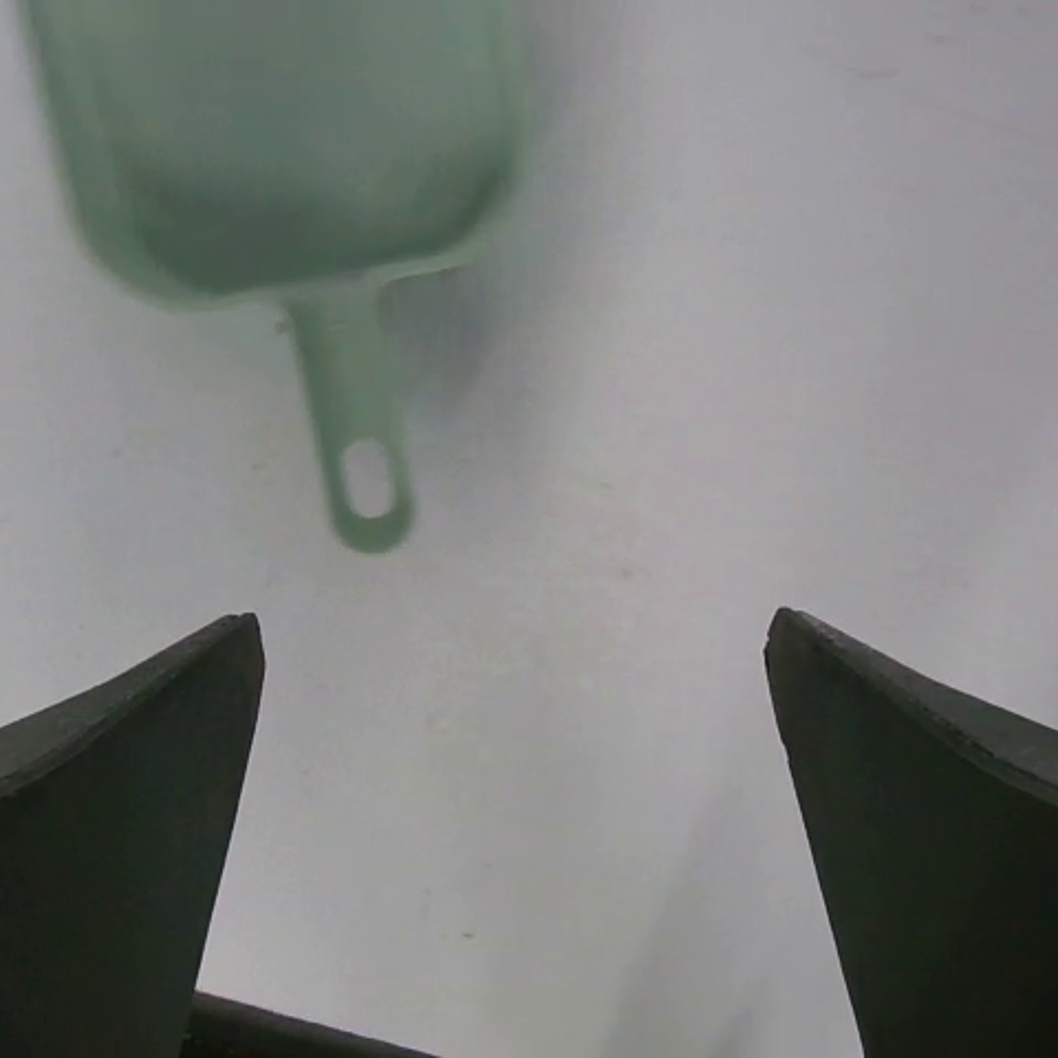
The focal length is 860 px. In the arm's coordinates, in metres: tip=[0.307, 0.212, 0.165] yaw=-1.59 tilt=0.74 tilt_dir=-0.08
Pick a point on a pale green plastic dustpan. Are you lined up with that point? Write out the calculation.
Pale green plastic dustpan: pixel (314, 153)
Going straight down, the gripper lands at: (487, 506)
Gap right in the image ≈ -0.054 m
Gap up in the image ≈ 0.114 m
Image right, in the arm's axes = (cos(yaw), sin(yaw)) = (cos(-1.59), sin(-1.59)) = (-0.019, -1.000)
Image up, in the arm's axes = (-sin(yaw), cos(yaw)) = (1.000, -0.019)
Move = gap right * image right + gap up * image up = -0.054 * (-0.019, -1.000) + 0.114 * (1.000, -0.019) = (0.115, 0.052) m
Target = tip + move = (0.307, 0.212) + (0.115, 0.052) = (0.422, 0.264) m
Length of the move = sqrt(0.115^2 + 0.052^2) = 0.126 m
Lined up (within 0.02 m)? 0.126 >= 0.02, so no
